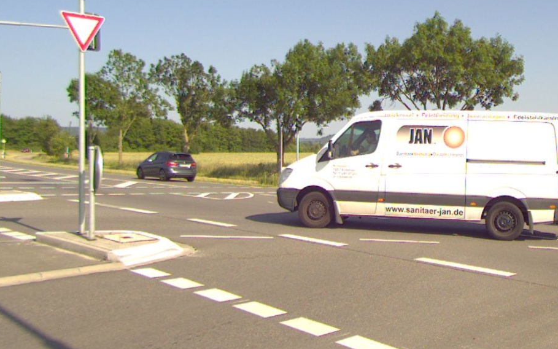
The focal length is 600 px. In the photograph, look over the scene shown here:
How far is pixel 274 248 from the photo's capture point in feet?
28.5

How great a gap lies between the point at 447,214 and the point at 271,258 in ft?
14.4

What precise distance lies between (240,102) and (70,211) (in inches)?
1389

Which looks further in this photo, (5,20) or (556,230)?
(5,20)

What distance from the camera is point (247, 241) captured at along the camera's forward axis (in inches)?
367

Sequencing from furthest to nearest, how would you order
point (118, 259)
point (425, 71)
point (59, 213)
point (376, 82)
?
1. point (376, 82)
2. point (425, 71)
3. point (59, 213)
4. point (118, 259)

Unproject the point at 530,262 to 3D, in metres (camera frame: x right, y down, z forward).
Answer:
(3.44, 1.16, 7.89)

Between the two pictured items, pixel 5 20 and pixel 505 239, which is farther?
pixel 5 20

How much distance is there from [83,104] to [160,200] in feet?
204

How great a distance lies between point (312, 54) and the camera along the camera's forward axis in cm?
4116

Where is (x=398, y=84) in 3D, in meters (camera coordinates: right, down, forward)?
(7.21, -5.22, 35.86)

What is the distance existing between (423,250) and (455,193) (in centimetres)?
251

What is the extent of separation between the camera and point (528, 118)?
10.4 m

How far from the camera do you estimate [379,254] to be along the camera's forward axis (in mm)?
8452

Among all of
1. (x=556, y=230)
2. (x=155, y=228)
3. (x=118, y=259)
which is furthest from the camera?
(x=556, y=230)

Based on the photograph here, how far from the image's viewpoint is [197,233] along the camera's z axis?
10155 mm

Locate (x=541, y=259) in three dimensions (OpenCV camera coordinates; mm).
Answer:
(3692, 1162, 8078)

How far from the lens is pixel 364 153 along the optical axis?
1152 cm

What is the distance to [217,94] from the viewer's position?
157ft

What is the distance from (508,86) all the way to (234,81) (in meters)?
21.5

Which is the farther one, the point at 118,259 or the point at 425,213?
the point at 425,213

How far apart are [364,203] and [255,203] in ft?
17.9

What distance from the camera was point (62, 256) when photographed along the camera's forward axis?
8119mm
